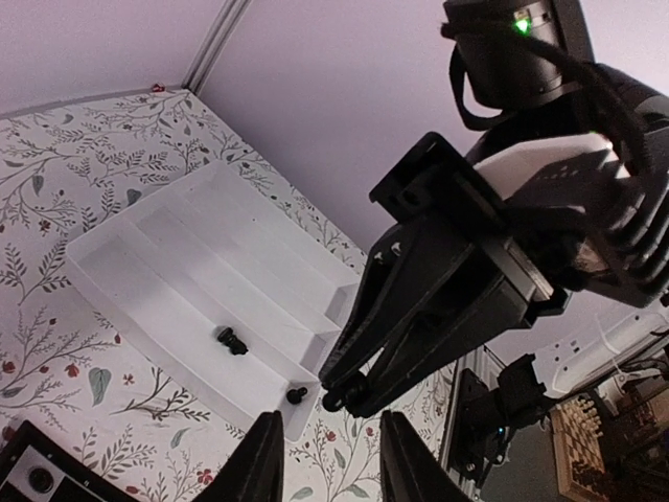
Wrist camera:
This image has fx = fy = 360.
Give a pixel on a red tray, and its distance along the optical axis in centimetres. I don't see the red tray anywhere in the frame.
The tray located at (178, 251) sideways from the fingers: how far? left: 17.0 centimeters
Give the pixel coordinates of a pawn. (335, 400)
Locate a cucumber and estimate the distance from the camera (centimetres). The camera can't see the cucumber from here.
